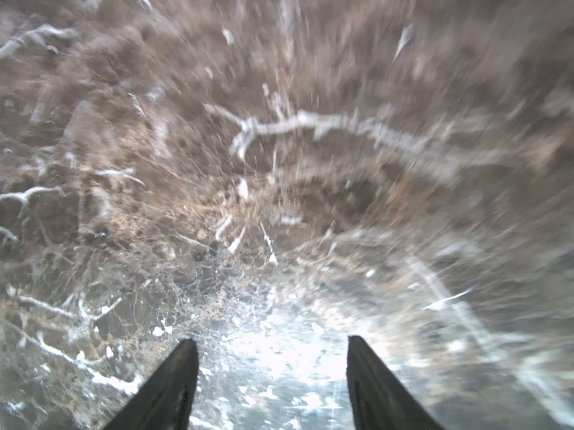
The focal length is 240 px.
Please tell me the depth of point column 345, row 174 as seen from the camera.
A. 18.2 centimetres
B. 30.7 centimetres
A
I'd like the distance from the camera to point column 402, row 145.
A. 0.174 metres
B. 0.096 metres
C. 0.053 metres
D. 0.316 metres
A
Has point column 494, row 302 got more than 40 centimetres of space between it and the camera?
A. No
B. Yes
A
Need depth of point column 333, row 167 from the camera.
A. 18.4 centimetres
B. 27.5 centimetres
A
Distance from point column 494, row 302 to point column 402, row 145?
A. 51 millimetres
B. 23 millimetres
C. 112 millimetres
C
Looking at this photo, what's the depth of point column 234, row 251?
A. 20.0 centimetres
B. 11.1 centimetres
A
